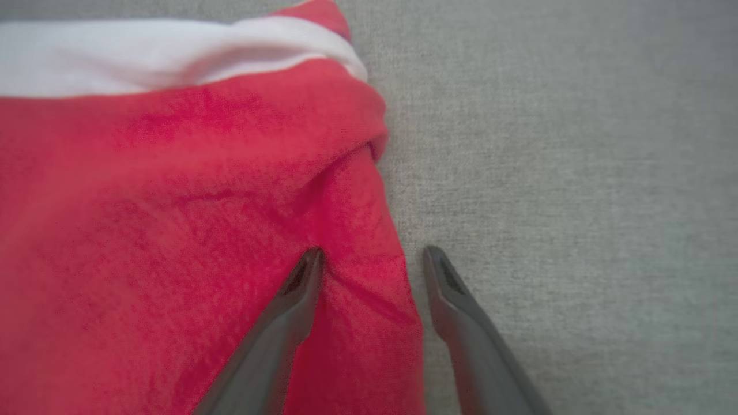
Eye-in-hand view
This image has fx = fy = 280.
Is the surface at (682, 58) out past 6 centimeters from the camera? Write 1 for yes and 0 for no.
1
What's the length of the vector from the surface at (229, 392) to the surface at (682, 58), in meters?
I get 0.179 meters.
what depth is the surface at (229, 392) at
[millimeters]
The depth is 58 millimeters.
